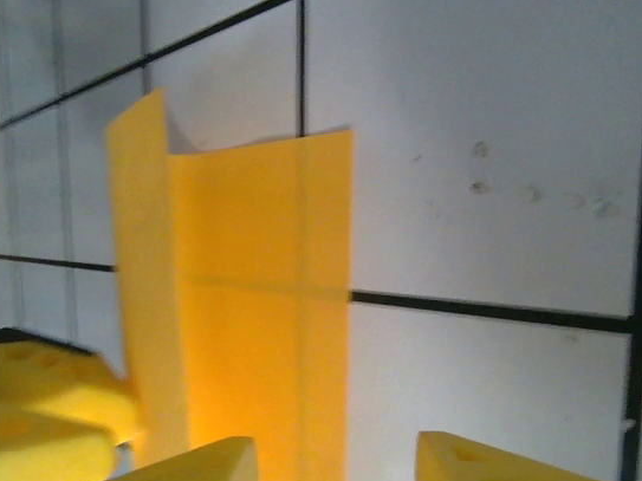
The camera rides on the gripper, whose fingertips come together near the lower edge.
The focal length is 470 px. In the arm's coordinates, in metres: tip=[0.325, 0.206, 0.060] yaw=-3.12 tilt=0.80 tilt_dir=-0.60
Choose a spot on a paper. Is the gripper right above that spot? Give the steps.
Paper: at (253, 340)
Going straight down, the gripper lands at: (448, 402)
Error right in the image ≈ -0.082 m
Error up in the image ≈ 0.011 m
Image right, in the arm's axes = (cos(yaw), sin(yaw)) = (cos(-3.12), sin(-3.12)) = (-1.000, -0.022)
Image up, in the arm's axes = (-sin(yaw), cos(yaw)) = (0.022, -1.000)
Move = error right × image right + error up × image up = -0.082 × (-1.000, -0.022) + 0.011 × (0.022, -1.000) = (0.082, -0.009) m
New position = tip + move = (0.325, 0.206) + (0.082, -0.009) = (0.407, 0.197) m
Length of the move = √(0.082² + (-0.009)²) = 0.082 m
Lined up (within 0.02 m)? 0.082 ≥ 0.02, so no
